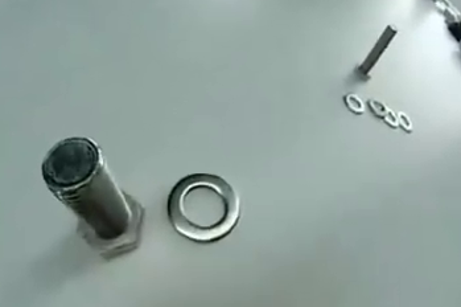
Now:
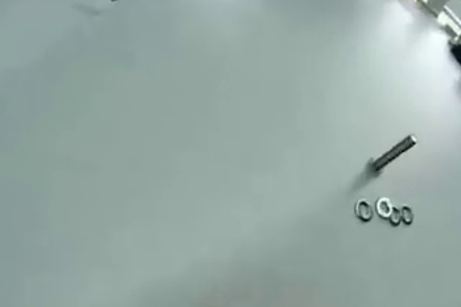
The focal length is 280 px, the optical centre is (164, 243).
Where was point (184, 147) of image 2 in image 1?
[158, 39]
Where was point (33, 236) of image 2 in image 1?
[0, 116]
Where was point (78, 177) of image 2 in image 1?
[52, 66]
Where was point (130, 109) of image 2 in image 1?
[110, 18]
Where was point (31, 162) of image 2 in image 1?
[12, 62]
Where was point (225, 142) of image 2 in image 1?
[200, 36]
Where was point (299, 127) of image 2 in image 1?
[278, 33]
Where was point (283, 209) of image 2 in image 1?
[261, 87]
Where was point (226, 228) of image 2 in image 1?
[197, 96]
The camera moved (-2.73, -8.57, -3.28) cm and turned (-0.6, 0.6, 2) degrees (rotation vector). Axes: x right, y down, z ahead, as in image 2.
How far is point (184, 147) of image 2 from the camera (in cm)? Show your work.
In image 1: (158, 39)
Lens distortion: too large to triangulate
Depth by eye ≈ 20.6 cm
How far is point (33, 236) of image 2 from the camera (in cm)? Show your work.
In image 1: (0, 116)
Lens distortion: too large to triangulate
Depth by eye ≈ 19.6 cm
